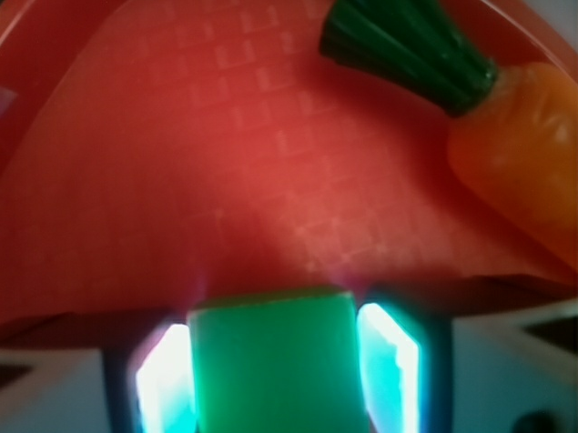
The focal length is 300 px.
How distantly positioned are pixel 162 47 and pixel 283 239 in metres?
0.054

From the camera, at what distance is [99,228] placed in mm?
65

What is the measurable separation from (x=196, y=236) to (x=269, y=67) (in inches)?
1.67

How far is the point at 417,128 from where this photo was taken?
7.0cm

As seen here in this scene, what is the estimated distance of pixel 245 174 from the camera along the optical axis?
6.7 centimetres

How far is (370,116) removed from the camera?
0.070m

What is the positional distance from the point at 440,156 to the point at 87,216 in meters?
0.082

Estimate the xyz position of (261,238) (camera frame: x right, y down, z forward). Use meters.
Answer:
(-0.006, 0.005, 0.067)

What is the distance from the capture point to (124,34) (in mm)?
68

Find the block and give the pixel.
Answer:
(274, 363)

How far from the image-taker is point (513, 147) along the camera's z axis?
5.1 cm

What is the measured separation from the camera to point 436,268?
0.224ft

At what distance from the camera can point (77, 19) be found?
0.212 ft

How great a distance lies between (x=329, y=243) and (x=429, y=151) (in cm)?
3.2

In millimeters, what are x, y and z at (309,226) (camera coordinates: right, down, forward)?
(4, 2, 67)
